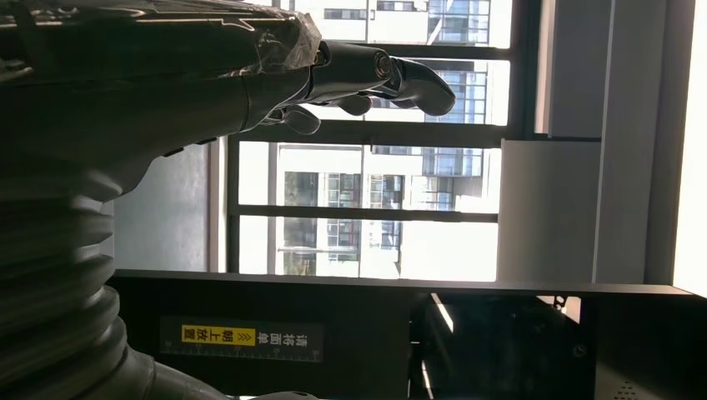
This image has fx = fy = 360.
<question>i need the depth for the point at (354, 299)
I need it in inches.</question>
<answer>about 17.0 in</answer>
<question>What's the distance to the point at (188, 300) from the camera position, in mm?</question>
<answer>about 457 mm</answer>
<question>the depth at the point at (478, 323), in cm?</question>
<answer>about 42.0 cm</answer>
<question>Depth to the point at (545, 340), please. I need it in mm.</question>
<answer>about 414 mm</answer>
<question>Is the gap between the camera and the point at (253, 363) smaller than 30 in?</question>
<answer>yes</answer>
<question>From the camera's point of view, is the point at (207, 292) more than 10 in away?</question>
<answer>yes</answer>
